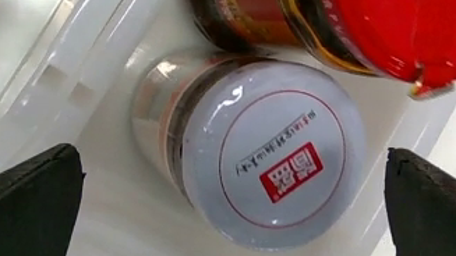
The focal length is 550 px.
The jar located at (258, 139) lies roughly 2 centimeters from the fingertips.
